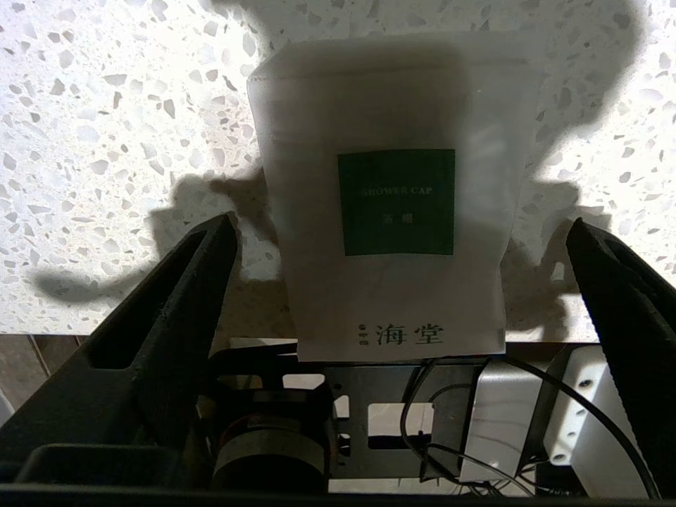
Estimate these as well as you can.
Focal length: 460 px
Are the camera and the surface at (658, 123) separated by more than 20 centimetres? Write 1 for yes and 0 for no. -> 0
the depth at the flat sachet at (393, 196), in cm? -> 11.7 centimetres
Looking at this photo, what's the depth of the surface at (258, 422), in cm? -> 34.5 centimetres
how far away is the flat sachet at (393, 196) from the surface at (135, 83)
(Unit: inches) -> 2.7 inches
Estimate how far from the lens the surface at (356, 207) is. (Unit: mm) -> 119 millimetres
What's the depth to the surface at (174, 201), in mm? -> 132 millimetres
